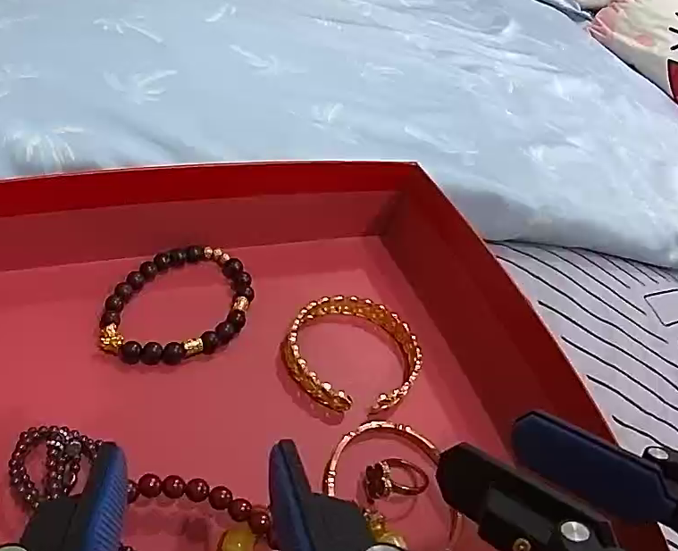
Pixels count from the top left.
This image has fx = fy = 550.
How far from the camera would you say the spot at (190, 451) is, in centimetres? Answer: From the lens, the spot at (190, 451) is about 17.8 centimetres away.
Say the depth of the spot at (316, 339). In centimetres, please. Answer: The camera sees the spot at (316, 339) at a depth of 23.1 centimetres.
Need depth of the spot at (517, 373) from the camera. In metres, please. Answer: The distance between the lens and the spot at (517, 373) is 0.219 metres.
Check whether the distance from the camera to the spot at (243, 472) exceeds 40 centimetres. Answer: no
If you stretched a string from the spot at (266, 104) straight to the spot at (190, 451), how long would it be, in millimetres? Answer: In the real scene, the spot at (266, 104) and the spot at (190, 451) are separated by 196 millimetres, point to point.
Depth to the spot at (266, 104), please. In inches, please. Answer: Along the camera's viewing axis, the spot at (266, 104) is 11.6 inches out.
